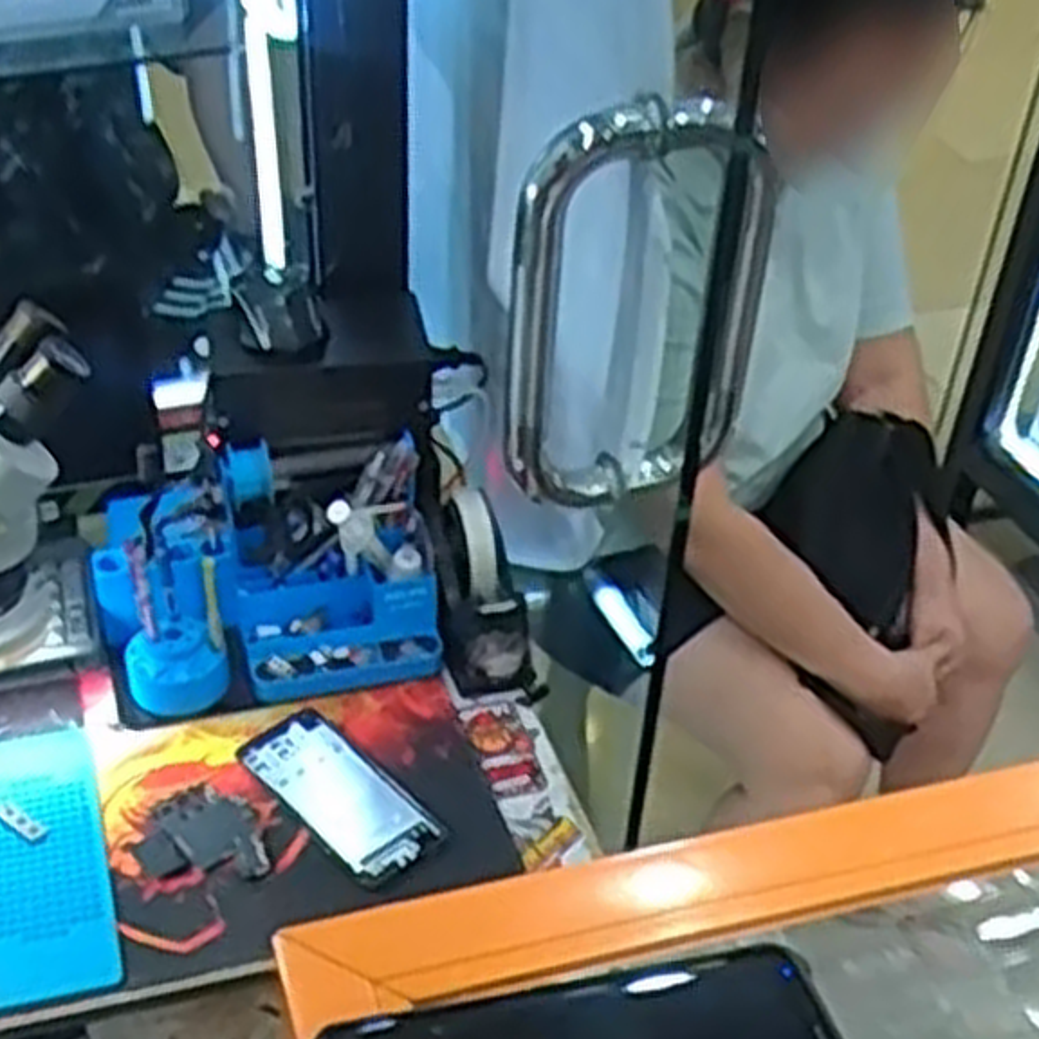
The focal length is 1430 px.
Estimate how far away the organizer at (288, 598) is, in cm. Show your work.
Edge pixels: (95, 612), (428, 555)
Actual size: about 26.0 cm
Size in the image = sqrt((428 - 95)^2 + (612 - 555)^2) = 338 px
Depth = focal length * actual size / size in the image = 1430 * 26.0 / 338 = 110.0 cm
